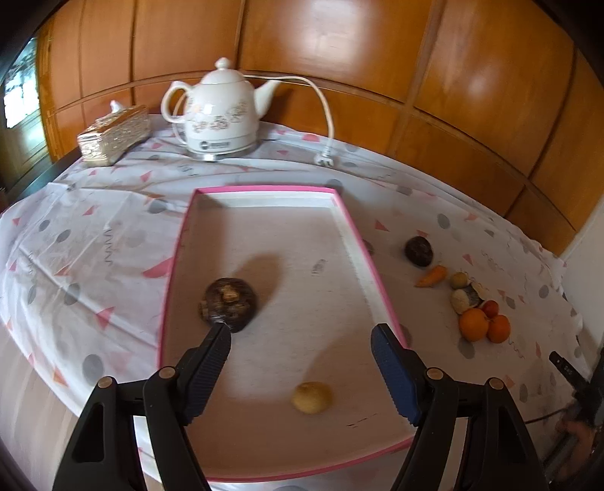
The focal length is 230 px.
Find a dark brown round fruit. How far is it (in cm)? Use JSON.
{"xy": [228, 304], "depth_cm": 17.4}
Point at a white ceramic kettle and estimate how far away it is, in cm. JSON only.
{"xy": [222, 113], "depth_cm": 31.9}
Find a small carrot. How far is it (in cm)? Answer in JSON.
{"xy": [432, 277], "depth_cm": 26.1}
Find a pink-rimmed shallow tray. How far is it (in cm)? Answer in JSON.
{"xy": [362, 249], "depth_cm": 23.5}
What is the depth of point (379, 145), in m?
0.447
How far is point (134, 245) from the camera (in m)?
0.230
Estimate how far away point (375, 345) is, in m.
0.107
